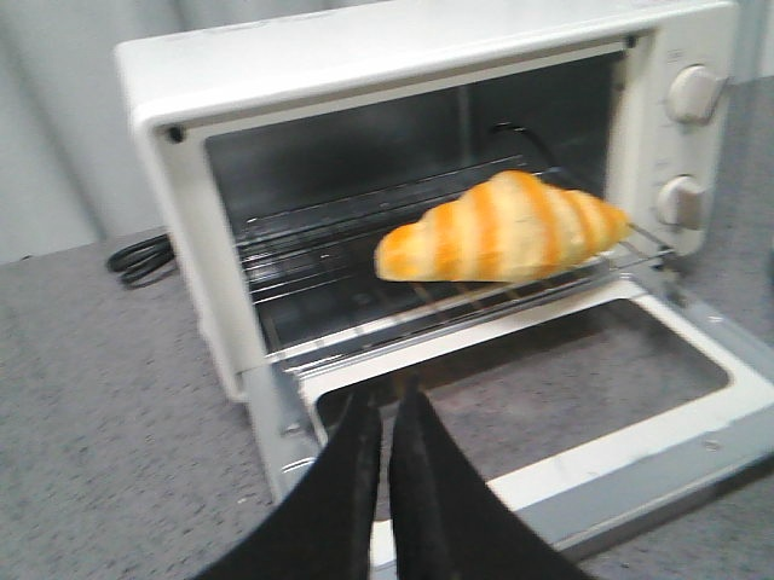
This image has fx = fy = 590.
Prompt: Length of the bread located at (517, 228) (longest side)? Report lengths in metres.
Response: Probably 0.134 m.

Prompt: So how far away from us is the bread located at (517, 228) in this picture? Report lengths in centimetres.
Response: Close to 32.9 cm.

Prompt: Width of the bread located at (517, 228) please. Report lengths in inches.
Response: Somewhere near 2.6 in.

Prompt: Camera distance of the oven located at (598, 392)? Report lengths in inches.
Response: Estimated at 14.5 in.

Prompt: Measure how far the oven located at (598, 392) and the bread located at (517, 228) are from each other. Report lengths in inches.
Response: The distance is about 4.7 in.

